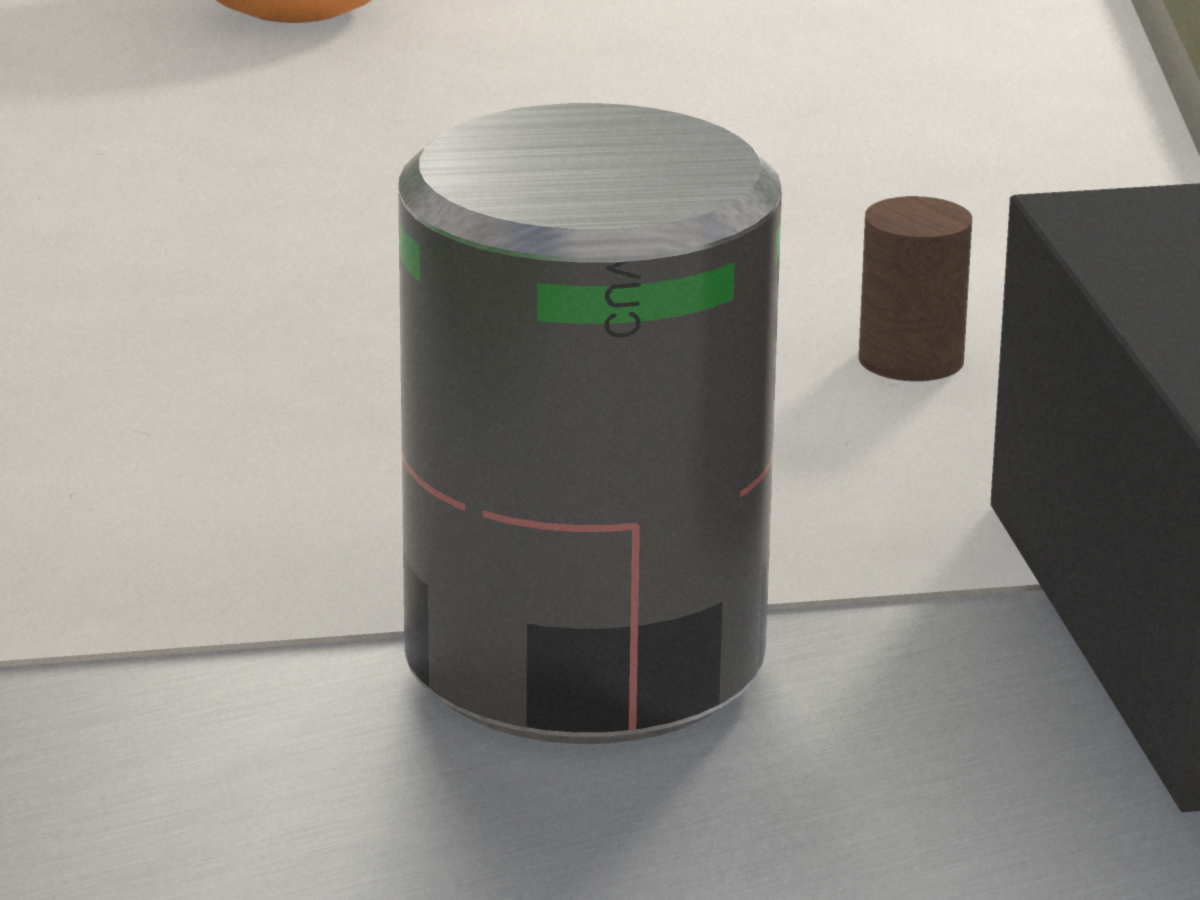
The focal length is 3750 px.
* **which farther the cylinder at 914,288 or the can at 587,418:** The cylinder.
* **which farther the surface at 315,187 or the surface at 1044,595:** The surface at 315,187.
* **which farther the surface at 717,437 or the surface at 774,451:** The surface at 774,451.
* **which farther the surface at 933,229 or the surface at 471,376:** The surface at 933,229.
* **measured depth of the surface at 876,227:** 884mm.
